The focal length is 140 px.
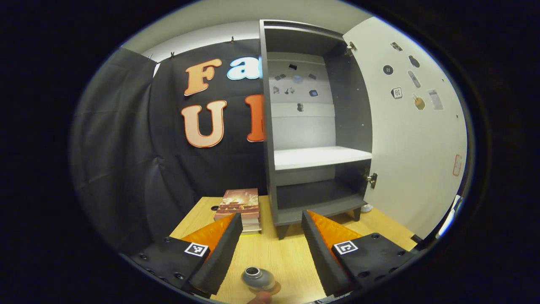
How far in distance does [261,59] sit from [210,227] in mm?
404

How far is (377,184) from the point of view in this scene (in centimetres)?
35.0

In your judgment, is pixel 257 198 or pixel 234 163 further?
pixel 234 163

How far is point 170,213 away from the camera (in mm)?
678

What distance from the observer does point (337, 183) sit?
594mm

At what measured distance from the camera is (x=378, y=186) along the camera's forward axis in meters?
0.344

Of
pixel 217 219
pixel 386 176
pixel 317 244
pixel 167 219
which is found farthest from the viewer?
pixel 167 219

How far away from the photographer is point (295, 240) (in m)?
0.413

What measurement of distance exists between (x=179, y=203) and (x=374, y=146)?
1.206 m

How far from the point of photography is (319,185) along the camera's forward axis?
0.601 m

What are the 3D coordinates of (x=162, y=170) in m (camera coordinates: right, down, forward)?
(-0.759, 0.126, 0.700)

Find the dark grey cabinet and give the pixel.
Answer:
(312, 127)

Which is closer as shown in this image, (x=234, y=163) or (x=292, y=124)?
(x=292, y=124)

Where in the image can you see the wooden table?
(278, 257)

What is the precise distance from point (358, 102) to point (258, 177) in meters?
0.733

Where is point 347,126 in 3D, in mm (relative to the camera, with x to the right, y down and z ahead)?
(343, -144, 545)

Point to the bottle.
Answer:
(257,277)

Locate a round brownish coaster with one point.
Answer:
(274, 289)

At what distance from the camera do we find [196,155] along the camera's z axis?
0.795 m

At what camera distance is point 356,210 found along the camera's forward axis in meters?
0.444

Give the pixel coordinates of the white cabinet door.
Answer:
(415, 143)

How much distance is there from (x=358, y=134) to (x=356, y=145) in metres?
0.056
